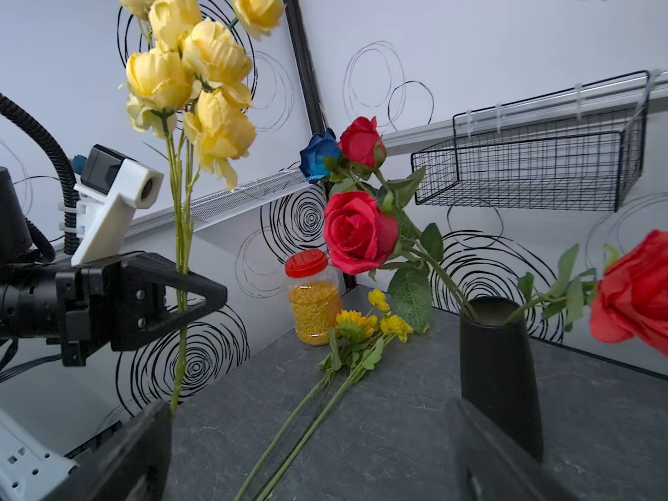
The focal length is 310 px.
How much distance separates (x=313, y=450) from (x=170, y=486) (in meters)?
0.249

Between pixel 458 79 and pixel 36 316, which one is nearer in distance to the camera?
pixel 36 316

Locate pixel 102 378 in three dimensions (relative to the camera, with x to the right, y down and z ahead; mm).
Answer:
(-507, 260, 634)

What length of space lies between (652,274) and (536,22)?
1.573 feet

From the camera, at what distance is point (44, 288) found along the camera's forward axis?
0.689ft

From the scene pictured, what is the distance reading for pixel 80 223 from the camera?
0.222 metres

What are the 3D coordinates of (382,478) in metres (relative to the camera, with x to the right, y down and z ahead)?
(0.068, 0.311, 0.465)

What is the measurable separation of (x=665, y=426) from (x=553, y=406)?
12.1cm

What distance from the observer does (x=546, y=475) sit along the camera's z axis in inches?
2.77

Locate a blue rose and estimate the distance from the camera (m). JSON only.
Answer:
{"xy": [319, 153], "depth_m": 0.376}

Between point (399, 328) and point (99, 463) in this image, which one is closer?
point (99, 463)

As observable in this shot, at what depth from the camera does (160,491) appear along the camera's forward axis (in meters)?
0.087

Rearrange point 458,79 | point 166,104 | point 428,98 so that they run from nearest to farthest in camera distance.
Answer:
1. point 166,104
2. point 458,79
3. point 428,98

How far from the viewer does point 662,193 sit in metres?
0.490

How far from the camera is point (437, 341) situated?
70.7cm

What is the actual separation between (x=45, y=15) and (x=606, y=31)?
0.920 meters

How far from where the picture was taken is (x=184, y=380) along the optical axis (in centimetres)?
74.9

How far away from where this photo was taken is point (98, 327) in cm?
20.9
